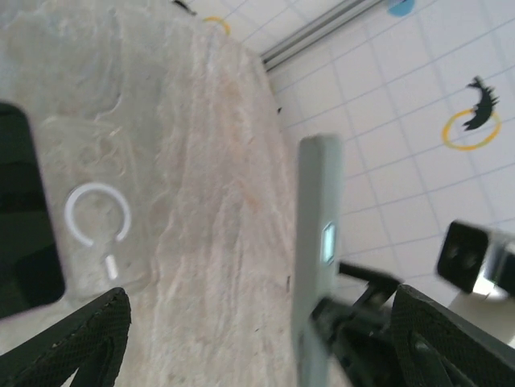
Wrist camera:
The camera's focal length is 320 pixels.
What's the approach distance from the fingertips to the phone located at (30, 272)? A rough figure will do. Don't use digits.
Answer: Nine centimetres
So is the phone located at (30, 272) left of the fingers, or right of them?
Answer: Left
